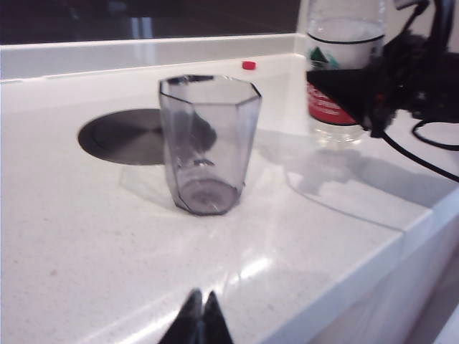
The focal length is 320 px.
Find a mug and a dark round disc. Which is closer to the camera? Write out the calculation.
Mug: pixel (208, 144), depth ~ 24.9 cm
Dark round disc: pixel (126, 136), depth ~ 40.2 cm
Depths: 24.9 < 40.2
Closer to the camera: mug
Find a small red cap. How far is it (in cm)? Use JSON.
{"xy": [249, 64], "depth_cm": 77.1}
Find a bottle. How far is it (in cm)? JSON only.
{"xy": [333, 108], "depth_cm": 34.5}
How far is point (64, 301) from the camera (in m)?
0.201
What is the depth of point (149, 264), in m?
0.232
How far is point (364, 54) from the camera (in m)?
0.310
